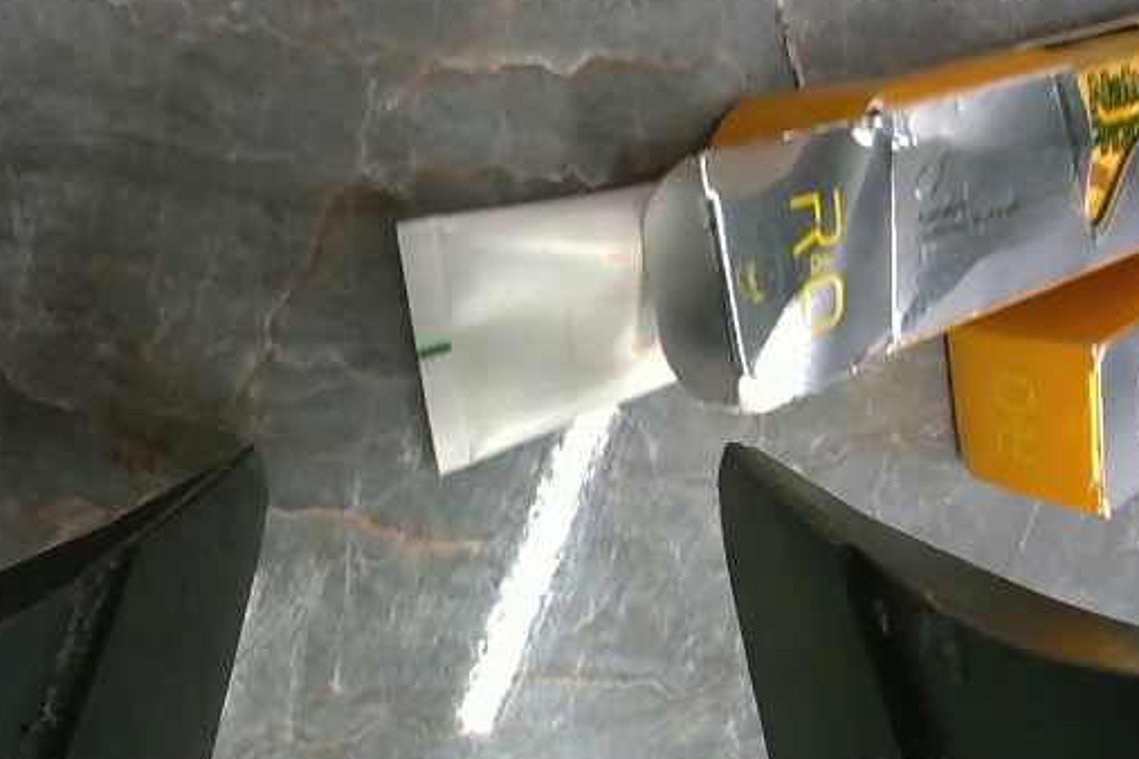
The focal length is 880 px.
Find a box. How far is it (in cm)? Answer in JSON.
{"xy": [850, 221], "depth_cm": 15.6}
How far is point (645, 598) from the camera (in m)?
0.202
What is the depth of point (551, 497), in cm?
18.4
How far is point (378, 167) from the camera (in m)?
0.154
